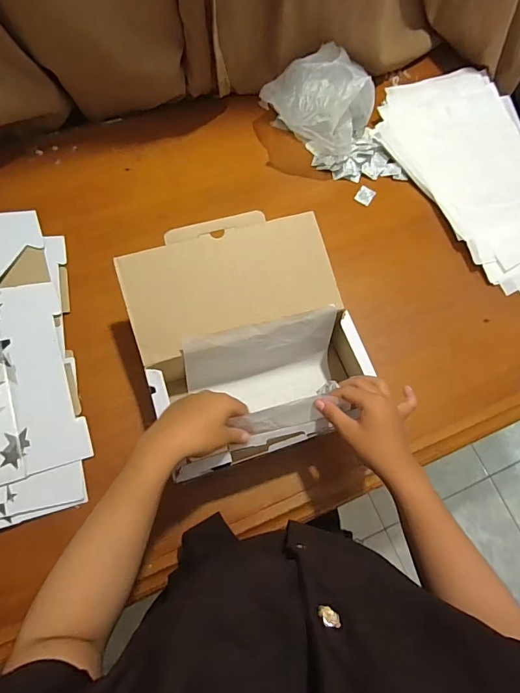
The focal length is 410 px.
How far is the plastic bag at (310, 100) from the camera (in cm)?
75.1
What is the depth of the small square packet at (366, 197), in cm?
76.0
